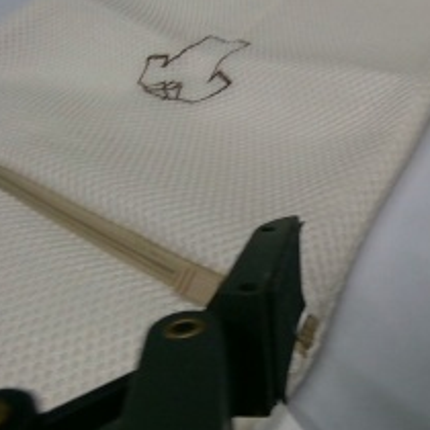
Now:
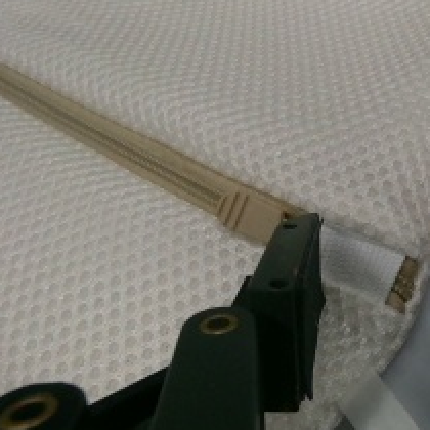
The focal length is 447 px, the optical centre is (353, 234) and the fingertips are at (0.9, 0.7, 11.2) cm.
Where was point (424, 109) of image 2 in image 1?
[329, 212]
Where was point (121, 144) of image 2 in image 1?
[104, 233]
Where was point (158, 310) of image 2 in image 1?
[122, 355]
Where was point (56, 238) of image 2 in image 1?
[47, 303]
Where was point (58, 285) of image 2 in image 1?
[46, 338]
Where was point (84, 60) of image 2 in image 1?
[81, 170]
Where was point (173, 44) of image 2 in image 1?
[149, 158]
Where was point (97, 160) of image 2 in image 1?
[85, 246]
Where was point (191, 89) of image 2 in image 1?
[161, 193]
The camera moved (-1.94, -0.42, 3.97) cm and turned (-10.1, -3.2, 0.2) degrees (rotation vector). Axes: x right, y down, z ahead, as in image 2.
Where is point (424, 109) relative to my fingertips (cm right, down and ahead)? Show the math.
Same point in image 1: (329, 212)
Lens distortion: small
With the camera's turn undone = (329, 212) rotated by (10.1, 3.2, -0.2) degrees = (354, 132)
Disparity in x = 354 - 424 = -70 px
Pixels from centre = 354 - 353 = 1 px
Depth = (focal length * move right - pixels from centre * move ahead) / disparity = (447 * (-1.94) - 1 * 3.97) / (-70) = (-867.18 - 3.97) / (-70) = -871.15 / (-70) = 12.4 cm
Right of the camera = (x - centre x) * depth / focal length = (424 - 353) * 12.4 / 447 = 2.0 cm
Down from the camera = (y - centre y) * depth / focal length = (109 - 234) * 12.4 / 447 = -3.5 cm
From the fingertips = (right, down, depth) - fingertips = (2.0, -3.5, 12.4) - (0.9, 0.7, 11.2) = (1.1, -4.2, 1.2) cm
Between the fingers? no
